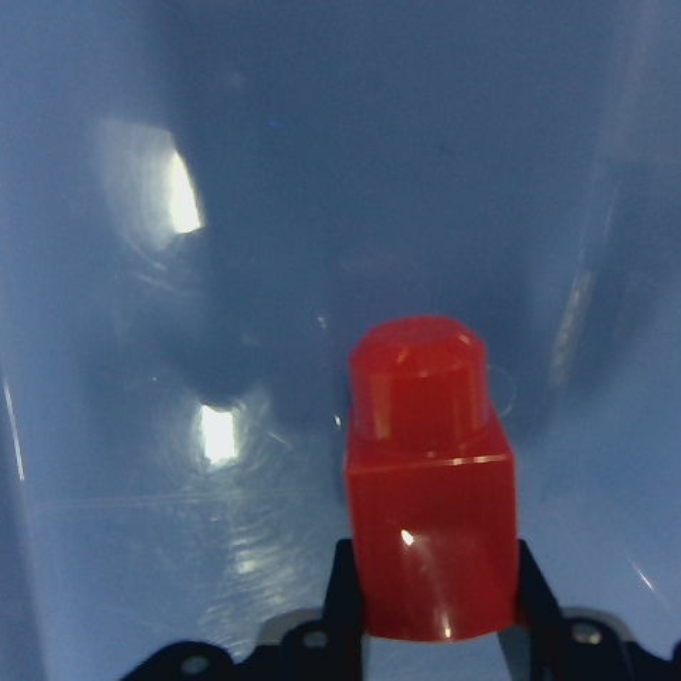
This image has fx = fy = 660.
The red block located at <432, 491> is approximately 33 mm in width.
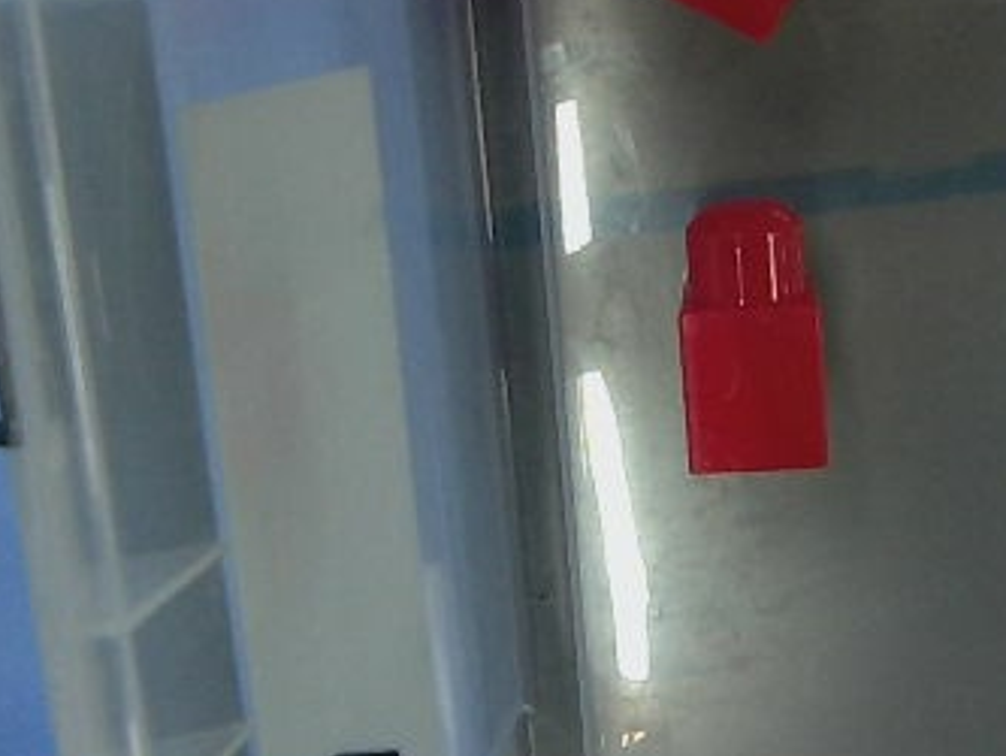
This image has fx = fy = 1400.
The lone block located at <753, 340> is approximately 31 mm in width.
